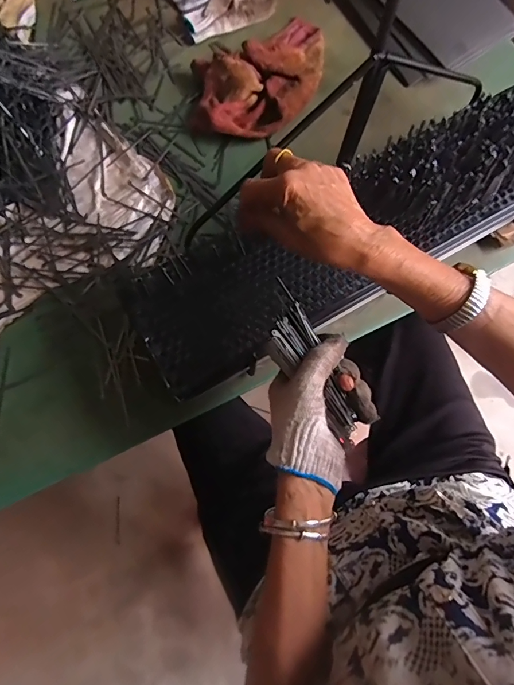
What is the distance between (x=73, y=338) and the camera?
509mm

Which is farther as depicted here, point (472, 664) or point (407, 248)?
point (407, 248)

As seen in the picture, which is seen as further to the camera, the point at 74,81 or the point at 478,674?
the point at 74,81

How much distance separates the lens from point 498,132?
454 mm

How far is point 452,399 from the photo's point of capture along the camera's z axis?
0.565 metres

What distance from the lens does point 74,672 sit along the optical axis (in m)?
0.934

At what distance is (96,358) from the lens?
49.8cm

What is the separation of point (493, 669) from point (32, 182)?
0.680 meters

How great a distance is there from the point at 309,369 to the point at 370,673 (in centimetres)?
20.6

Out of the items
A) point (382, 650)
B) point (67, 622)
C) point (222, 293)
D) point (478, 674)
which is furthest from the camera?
point (67, 622)

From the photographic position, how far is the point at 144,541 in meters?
0.982

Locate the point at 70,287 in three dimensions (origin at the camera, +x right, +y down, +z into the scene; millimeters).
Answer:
(-247, -73, 535)

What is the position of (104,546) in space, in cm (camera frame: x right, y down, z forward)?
(-36.0, 48.0, 94.9)

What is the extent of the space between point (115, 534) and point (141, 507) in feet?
0.269

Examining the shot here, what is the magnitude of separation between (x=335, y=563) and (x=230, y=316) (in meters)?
0.270

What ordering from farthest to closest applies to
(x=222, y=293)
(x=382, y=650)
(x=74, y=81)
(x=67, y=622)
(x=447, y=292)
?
(x=67, y=622)
(x=74, y=81)
(x=222, y=293)
(x=447, y=292)
(x=382, y=650)

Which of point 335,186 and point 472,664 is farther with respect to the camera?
point 335,186

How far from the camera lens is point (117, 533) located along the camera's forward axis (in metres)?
0.971

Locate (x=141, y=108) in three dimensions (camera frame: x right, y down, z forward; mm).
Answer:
(-180, -366, 631)

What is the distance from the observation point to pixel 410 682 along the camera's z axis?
0.760ft

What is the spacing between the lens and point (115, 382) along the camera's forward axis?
48.9 centimetres

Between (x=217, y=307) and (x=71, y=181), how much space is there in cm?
32.7

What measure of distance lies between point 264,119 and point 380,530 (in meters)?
0.570
